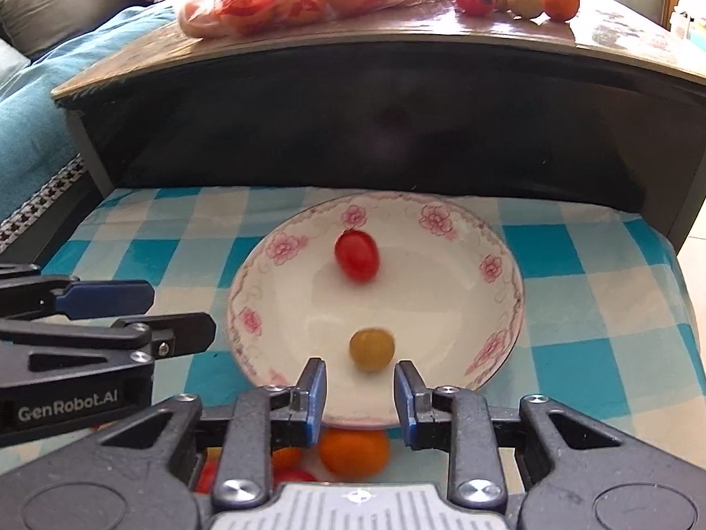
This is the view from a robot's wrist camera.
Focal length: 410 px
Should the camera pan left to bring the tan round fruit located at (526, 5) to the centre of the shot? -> no
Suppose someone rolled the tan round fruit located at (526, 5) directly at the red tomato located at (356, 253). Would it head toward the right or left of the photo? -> left
